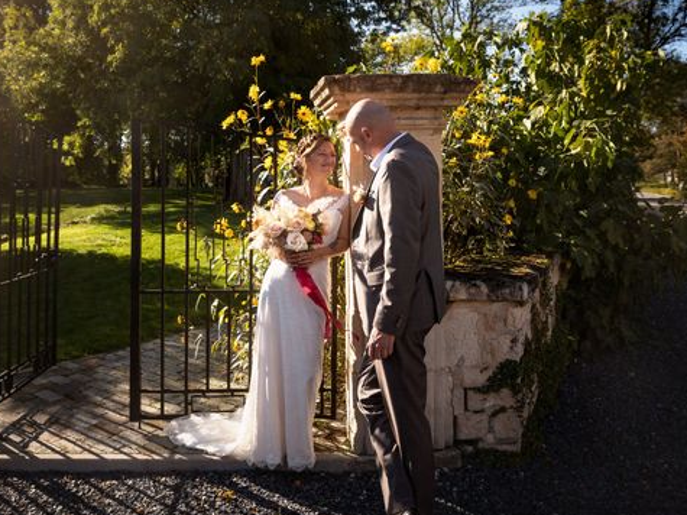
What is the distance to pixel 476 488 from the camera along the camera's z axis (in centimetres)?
406

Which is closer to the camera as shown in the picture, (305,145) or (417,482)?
(417,482)

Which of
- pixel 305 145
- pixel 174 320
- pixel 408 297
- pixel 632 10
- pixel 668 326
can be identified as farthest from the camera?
pixel 632 10

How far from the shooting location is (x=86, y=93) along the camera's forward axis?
2110 centimetres

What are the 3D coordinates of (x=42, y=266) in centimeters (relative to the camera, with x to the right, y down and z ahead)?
(-291, 9, 620)

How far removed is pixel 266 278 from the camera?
14.5ft

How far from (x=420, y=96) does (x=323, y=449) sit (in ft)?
8.27

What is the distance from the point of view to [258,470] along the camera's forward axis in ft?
14.0

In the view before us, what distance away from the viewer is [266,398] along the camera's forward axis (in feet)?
14.1

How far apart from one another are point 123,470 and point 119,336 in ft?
12.2

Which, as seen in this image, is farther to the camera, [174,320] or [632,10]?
[632,10]

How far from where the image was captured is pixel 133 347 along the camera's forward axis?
4883 millimetres

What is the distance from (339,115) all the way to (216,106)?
596 inches

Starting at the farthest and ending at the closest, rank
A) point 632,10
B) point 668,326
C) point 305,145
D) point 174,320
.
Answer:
1. point 632,10
2. point 174,320
3. point 668,326
4. point 305,145

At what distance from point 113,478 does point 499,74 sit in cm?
517

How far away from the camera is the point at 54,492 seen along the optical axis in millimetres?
3951

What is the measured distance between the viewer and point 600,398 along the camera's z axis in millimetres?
5577

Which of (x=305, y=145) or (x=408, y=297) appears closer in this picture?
(x=408, y=297)

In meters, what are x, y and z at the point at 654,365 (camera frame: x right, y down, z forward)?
(3.06, 1.06, 6.26)

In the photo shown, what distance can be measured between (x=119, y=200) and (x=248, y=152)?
60.9ft

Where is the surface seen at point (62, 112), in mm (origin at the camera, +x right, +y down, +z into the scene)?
(-10710, -5557, 24233)

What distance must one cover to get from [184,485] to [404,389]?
1718mm

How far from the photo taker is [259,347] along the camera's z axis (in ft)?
14.2
